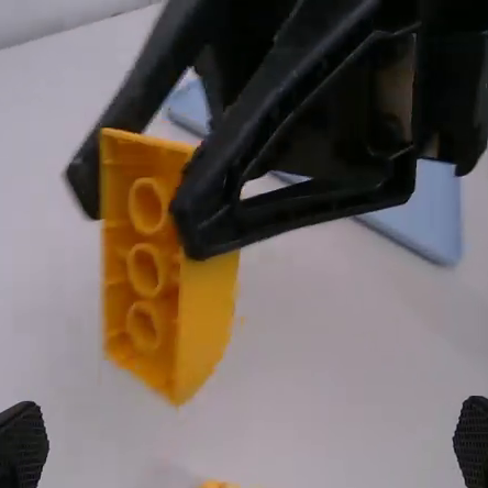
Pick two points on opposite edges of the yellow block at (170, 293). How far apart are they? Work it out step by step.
Actual span ≈ 5.6 cm
Opposite edges: (166, 140), (174, 405)
Apparent span = √((174 − 166)² + (405 − 140)²) = 265 px
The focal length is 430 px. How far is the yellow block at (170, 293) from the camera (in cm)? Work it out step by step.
Distance = focal length × actual span ÷ apparent span = 430 × 5.6 ÷ 265 = 9.1 cm
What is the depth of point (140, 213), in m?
0.092
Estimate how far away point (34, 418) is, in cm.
9.0
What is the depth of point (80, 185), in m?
0.104
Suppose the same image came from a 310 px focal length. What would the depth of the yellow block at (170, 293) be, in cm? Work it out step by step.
Distance = focal length × actual span ÷ apparent span = 310 × 5.6 ÷ 265 = 6.6 cm
